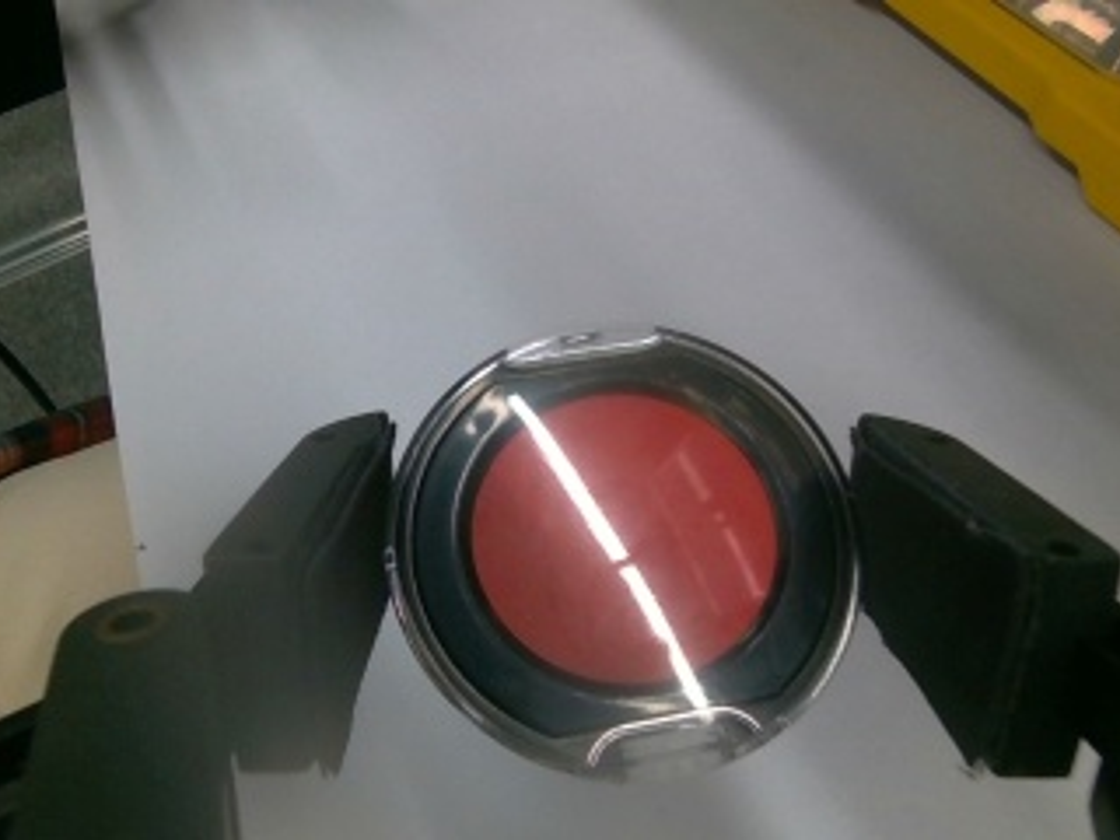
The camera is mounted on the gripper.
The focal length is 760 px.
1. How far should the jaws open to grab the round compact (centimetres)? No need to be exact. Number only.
6
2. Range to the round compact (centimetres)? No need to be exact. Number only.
9
